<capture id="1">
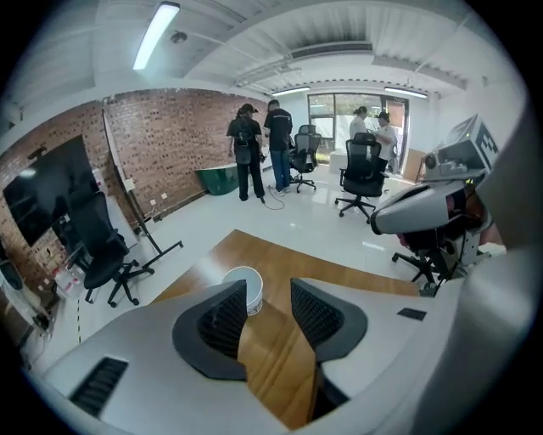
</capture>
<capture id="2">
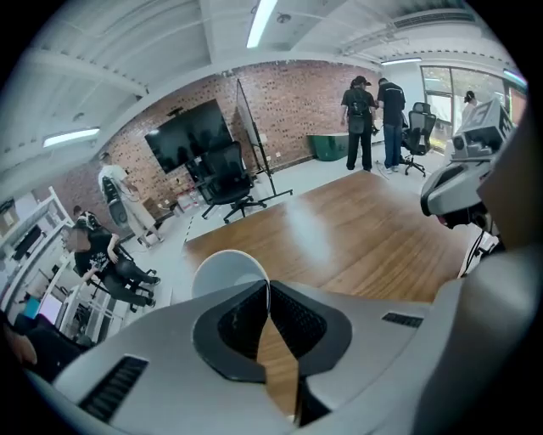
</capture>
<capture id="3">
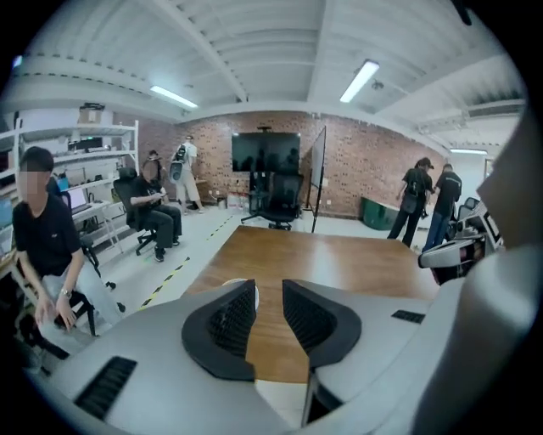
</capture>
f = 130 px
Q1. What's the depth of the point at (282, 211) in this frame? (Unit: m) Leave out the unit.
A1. 1.91

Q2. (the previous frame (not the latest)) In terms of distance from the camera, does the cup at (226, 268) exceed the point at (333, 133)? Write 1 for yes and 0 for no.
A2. 0

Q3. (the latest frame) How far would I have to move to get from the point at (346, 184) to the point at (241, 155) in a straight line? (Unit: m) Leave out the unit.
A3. 2.49

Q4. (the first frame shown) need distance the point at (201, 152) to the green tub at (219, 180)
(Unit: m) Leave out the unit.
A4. 0.87

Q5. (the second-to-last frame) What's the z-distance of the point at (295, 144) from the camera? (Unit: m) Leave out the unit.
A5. 2.82

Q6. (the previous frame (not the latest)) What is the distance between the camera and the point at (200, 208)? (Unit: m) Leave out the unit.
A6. 2.52

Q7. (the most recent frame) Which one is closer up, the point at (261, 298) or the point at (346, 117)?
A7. point at (261, 298)

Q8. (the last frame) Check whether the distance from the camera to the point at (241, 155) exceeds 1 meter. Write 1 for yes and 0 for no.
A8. 1

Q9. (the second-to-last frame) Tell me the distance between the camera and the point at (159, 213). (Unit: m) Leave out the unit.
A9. 2.66

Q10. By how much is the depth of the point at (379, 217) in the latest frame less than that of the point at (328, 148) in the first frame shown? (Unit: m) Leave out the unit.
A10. 2.35

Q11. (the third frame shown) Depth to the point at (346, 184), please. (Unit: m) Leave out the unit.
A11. 2.79

